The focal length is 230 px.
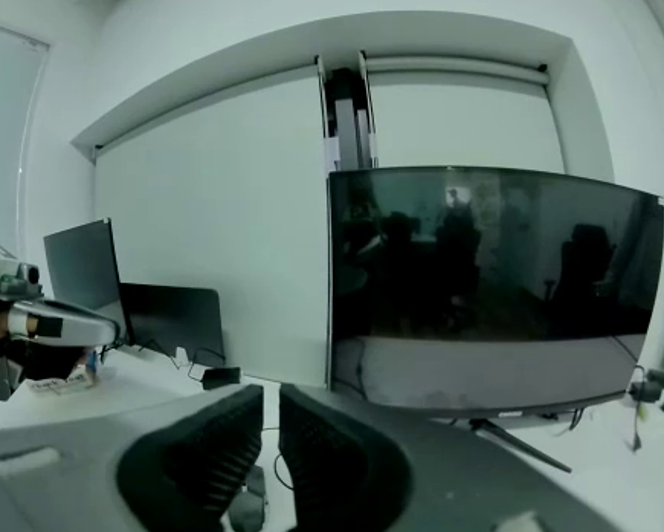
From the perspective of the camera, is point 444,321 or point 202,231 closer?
point 444,321

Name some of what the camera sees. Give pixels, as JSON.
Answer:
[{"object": "mouse", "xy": [249, 508]}]

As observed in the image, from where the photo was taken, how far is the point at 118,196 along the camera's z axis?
788 mm

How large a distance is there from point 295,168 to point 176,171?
0.504 metres

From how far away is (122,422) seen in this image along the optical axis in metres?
0.040

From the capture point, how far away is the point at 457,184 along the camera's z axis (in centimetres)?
27.7

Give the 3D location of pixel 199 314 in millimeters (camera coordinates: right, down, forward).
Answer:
(-364, 137, 558)

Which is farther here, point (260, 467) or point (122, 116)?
point (122, 116)

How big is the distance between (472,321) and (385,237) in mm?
167

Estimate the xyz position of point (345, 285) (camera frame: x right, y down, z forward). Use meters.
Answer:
(0.019, 0.026, 0.323)

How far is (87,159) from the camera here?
762 millimetres

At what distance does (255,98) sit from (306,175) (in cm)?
35.6

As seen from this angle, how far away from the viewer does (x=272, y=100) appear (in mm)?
676

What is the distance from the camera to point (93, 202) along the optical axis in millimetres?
824

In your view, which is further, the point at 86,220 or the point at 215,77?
the point at 86,220

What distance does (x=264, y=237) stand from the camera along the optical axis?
72.7cm

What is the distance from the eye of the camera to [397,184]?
0.947ft

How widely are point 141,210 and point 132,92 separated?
520mm
